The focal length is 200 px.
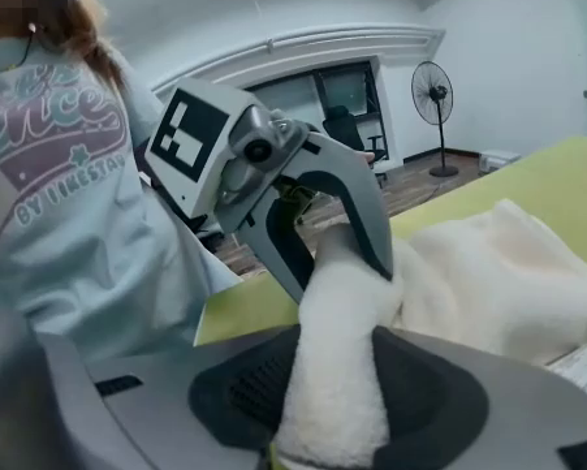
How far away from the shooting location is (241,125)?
0.372 ft

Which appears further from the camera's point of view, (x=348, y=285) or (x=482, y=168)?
(x=482, y=168)

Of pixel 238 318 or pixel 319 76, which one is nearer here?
pixel 238 318

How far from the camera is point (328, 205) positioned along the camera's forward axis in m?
2.38

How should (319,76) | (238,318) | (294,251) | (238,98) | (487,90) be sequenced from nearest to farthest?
(238,98) → (294,251) → (238,318) → (487,90) → (319,76)

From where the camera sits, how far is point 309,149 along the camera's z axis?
0.13 m

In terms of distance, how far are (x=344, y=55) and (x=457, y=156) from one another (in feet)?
7.51

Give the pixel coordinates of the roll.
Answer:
(333, 354)

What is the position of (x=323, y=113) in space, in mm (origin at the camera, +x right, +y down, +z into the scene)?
(384, -1813, 2646)

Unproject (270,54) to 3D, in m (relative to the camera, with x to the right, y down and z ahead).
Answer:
(-0.381, -2.109, 1.867)

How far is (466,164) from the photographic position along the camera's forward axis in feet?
6.55

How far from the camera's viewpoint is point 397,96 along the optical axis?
7.697ft

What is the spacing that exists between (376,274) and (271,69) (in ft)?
9.09

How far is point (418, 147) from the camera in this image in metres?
2.69

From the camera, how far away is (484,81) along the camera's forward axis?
1308 mm

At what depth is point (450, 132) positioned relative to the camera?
7.281 feet

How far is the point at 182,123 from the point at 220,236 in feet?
9.76

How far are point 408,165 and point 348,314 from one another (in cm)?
330.4
